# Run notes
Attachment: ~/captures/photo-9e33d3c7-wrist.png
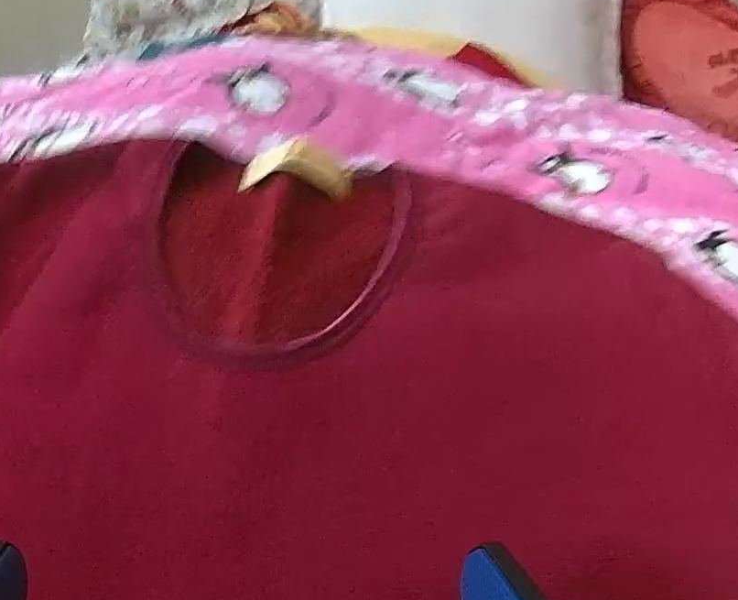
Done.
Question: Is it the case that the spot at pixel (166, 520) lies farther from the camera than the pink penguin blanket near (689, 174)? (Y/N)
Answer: N

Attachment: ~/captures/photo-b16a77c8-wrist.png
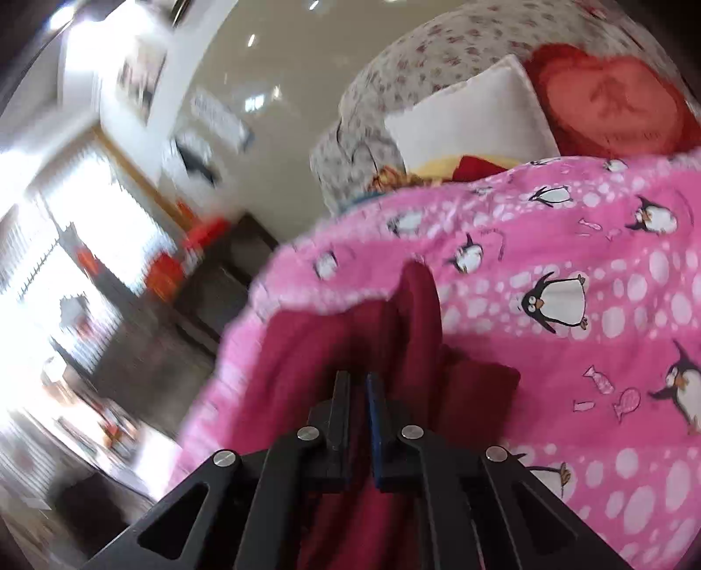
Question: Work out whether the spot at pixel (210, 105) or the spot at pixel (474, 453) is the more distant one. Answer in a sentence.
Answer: Comparing the spot at pixel (474, 453) and the spot at pixel (210, 105), the more distant object is the spot at pixel (210, 105).

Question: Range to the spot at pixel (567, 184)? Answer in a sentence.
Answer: As far as I can tell, the spot at pixel (567, 184) is 19.7 cm from the camera.

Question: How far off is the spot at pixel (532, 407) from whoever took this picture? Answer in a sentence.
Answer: In camera coordinates, the spot at pixel (532, 407) has a depth of 11.6 cm.

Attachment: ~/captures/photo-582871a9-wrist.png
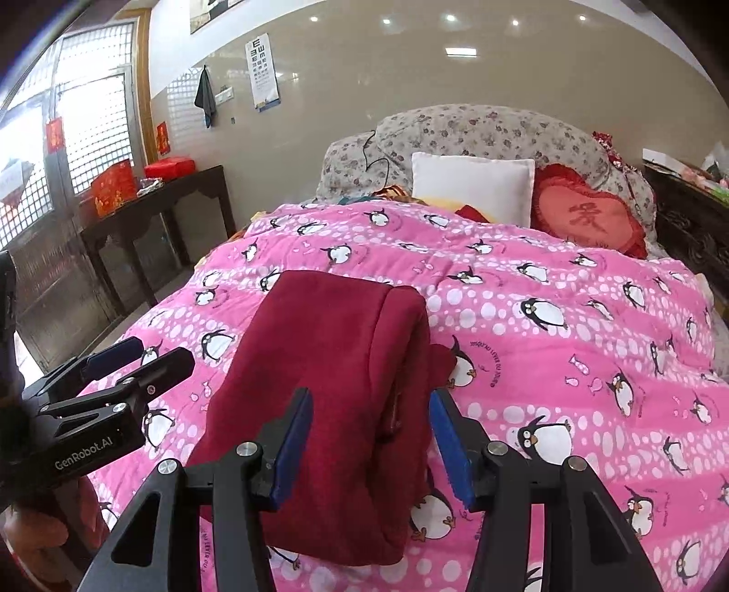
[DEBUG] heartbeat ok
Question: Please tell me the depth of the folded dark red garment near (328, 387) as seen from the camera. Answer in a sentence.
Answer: The range from the camera to the folded dark red garment near (328, 387) is 19.5 cm.

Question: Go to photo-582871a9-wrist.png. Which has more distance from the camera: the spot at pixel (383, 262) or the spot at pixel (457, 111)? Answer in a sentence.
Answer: Of the pair the spot at pixel (457, 111) and the spot at pixel (383, 262), the one farther out is the spot at pixel (457, 111).

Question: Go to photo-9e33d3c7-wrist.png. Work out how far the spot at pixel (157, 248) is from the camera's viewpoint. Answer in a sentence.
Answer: The range from the camera to the spot at pixel (157, 248) is 20.4 cm.

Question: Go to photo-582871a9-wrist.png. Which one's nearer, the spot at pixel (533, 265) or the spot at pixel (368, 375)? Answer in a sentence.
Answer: Of the spot at pixel (368, 375) and the spot at pixel (533, 265), the one nearer the lens is the spot at pixel (368, 375).

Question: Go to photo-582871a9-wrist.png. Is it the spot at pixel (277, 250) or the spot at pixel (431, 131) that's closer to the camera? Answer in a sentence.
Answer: For the spot at pixel (277, 250) versus the spot at pixel (431, 131), closer to the camera is the spot at pixel (277, 250).

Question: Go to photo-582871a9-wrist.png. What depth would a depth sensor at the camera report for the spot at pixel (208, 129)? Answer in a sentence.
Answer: Seen from the camera, the spot at pixel (208, 129) lies at a depth of 133.8 cm.

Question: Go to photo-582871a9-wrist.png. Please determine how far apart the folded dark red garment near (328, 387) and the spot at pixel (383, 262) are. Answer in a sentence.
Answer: In the real scene, the folded dark red garment near (328, 387) and the spot at pixel (383, 262) are separated by 23.9 cm, point to point.

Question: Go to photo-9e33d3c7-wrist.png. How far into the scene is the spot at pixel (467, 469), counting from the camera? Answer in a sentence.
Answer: The depth of the spot at pixel (467, 469) is 15.3 cm.

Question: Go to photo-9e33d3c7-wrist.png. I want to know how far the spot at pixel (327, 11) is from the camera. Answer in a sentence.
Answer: In camera coordinates, the spot at pixel (327, 11) has a depth of 68.0 cm.

